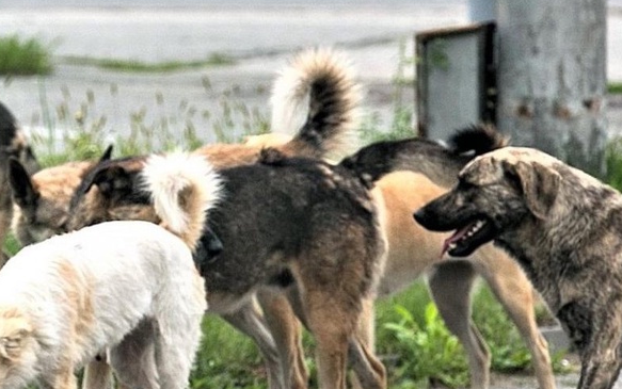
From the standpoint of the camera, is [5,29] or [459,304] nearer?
[459,304]

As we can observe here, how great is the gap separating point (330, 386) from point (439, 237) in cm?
242

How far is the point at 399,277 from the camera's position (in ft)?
62.5

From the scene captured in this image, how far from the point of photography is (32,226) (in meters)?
18.9

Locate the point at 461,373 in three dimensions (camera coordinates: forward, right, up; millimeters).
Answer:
(20408, 728, -868)

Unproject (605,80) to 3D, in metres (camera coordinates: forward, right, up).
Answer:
(23.74, 1.66, 0.64)

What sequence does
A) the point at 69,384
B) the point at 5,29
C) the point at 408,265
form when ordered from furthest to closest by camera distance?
the point at 5,29 → the point at 408,265 → the point at 69,384

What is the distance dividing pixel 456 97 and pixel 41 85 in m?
7.57

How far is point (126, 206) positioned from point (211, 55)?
22.4 metres

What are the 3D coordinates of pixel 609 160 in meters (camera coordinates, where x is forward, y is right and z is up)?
(24.49, 1.74, 0.20)

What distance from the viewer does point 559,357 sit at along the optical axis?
21.1m

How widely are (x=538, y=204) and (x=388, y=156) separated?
6.42 feet

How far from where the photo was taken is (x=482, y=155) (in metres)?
16.4

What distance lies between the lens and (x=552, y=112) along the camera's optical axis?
76.2 feet

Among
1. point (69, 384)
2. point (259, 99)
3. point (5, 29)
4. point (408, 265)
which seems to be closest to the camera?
point (69, 384)

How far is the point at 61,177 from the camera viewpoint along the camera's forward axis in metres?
19.4

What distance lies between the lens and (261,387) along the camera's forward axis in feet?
62.5

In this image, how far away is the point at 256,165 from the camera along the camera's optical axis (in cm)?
1707

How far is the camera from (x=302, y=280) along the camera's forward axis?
16874 millimetres

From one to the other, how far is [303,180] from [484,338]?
13.5ft

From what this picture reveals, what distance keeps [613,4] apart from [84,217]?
32.5m

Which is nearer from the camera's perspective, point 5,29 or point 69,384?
point 69,384

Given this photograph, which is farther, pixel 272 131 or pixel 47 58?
pixel 47 58
